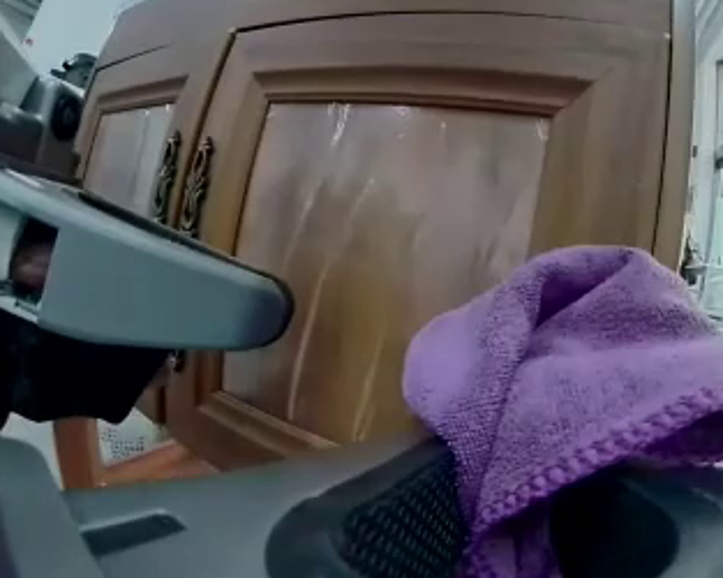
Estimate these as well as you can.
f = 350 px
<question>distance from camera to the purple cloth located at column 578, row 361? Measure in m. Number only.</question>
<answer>0.079</answer>
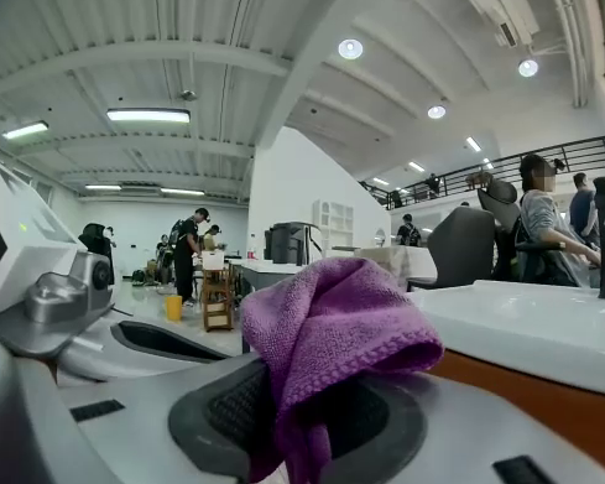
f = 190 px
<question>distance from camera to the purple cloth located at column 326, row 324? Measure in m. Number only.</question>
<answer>0.081</answer>
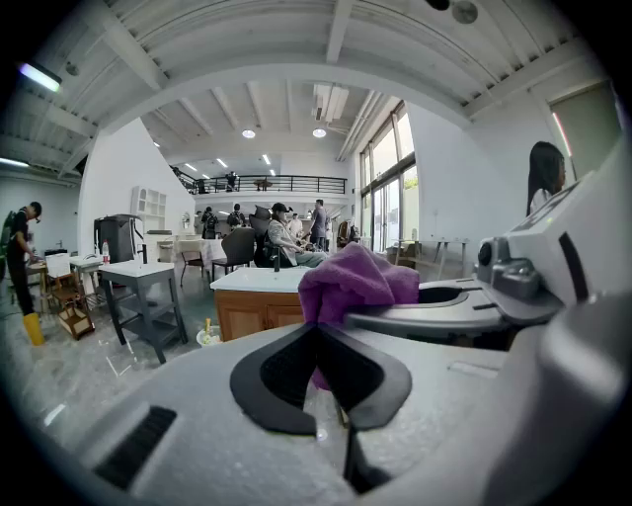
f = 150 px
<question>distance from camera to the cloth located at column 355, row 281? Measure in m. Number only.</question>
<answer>0.099</answer>
